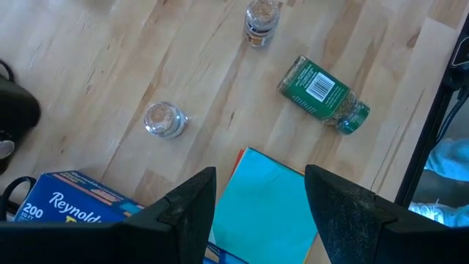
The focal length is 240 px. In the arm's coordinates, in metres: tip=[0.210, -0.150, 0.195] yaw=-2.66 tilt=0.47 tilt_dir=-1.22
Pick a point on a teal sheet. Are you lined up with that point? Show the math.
Teal sheet: pixel (263, 191)
Spot straight below the gripper: (235, 166)
Offset right in the image ≈ 0.035 m
Offset up in the image ≈ -0.030 m
Image right, in the arm's axes = (cos(yaw), sin(yaw)) = (cos(-2.66), sin(-2.66)) = (-0.886, -0.463)
Image up, in the arm's axes = (-sin(yaw), cos(yaw)) = (0.463, -0.886)
Move = offset right × image right + offset up × image up = 0.035 × (-0.886, -0.463) + (-0.030) × (0.463, -0.886) = (-0.045, 0.010) m
Target = tip + move = (0.210, -0.150) + (-0.045, 0.010) = (0.165, -0.140) m
Distance to move = √((-0.045)² + 0.010²) = 0.046 m
Lined up (within 0.02 m)? 0.046 ≥ 0.02, so no
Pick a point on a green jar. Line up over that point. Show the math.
Green jar: pixel (324, 94)
Spot straight below the gripper: (235, 166)
Offset right in the image ≈ 0.103 m
Offset up in the image ≈ 0.085 m
Image right, in the arm's axes = (cos(yaw), sin(yaw)) = (cos(-2.66), sin(-2.66)) = (-0.886, -0.463)
Image up, in the arm's axes = (-sin(yaw), cos(yaw)) = (0.463, -0.886)
Move = offset right × image right + offset up × image up = 0.103 × (-0.886, -0.463) + 0.085 × (0.463, -0.886) = (-0.052, -0.123) m
Target = tip + move = (0.210, -0.150) + (-0.052, -0.123) = (0.158, -0.273) m
Distance to move = √((-0.052)² + (-0.123)²) = 0.134 m
Already lined up (within 0.02 m)? 0.134 ≥ 0.02, so no
